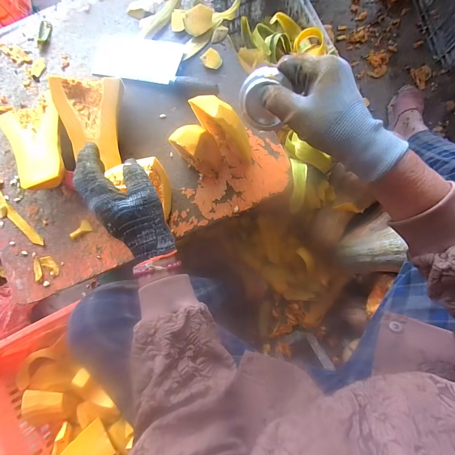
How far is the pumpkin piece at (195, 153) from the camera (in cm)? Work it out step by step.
Edge pixels: (176, 129), (218, 171)
Real size parallel to the image plane ≈ 10.2 cm
Size in the image = sqrt((218 - 176)^2 + (171 - 129)^2) = 59 px
Focal length ≈ 260 px
Distance = focal length * real size / size in the image = 260 * 10.2 / 59 = 44.9 cm
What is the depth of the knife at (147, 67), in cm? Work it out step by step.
Edge pixels: (92, 62), (216, 84)
Real size parallel to the image plane ≈ 25.6 cm
Size in the image = sqrt((216 - 92)^2 + (84 - 62)^2) = 126 px
Distance = focal length * real size / size in the image = 260 * 25.6 / 126 = 52.8 cm
